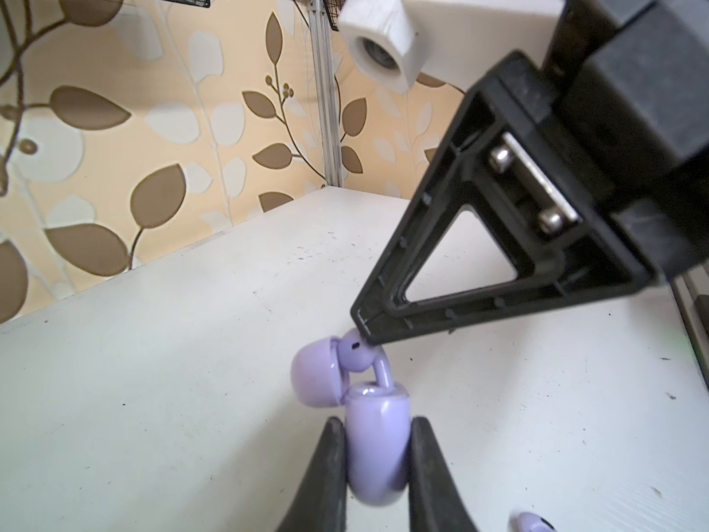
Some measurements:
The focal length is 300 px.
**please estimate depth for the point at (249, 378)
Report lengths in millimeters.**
around 299 millimeters

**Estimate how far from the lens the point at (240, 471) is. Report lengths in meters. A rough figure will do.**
around 0.23 meters

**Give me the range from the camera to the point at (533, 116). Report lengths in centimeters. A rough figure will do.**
around 7 centimeters

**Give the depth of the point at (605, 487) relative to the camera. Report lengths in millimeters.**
around 191 millimeters

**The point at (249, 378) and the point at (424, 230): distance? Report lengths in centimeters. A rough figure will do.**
around 26 centimeters

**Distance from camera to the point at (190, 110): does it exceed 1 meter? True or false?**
false

